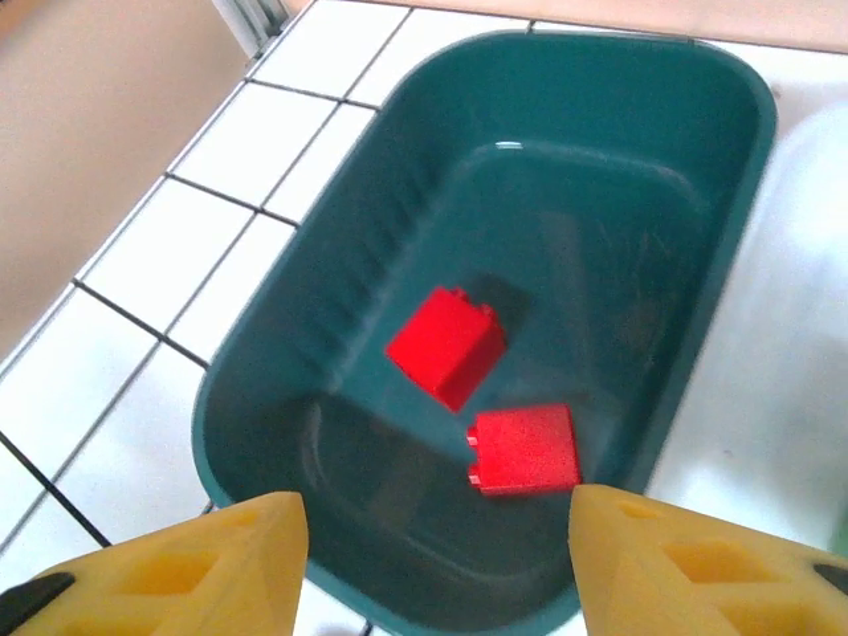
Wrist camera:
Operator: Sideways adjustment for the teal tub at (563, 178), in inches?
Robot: 2.8 inches to the right
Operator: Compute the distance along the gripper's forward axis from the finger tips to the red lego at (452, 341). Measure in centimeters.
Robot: 12.4 centimeters
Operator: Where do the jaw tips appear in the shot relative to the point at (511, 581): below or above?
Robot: above
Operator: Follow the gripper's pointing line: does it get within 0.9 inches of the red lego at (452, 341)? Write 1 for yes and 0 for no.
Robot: 0
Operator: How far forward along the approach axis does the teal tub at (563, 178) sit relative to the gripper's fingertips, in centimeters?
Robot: 21.3 centimeters
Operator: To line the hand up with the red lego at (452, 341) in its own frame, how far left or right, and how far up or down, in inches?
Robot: 0.4 inches to the right, 1.2 inches down
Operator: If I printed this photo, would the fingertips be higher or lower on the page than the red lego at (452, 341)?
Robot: lower
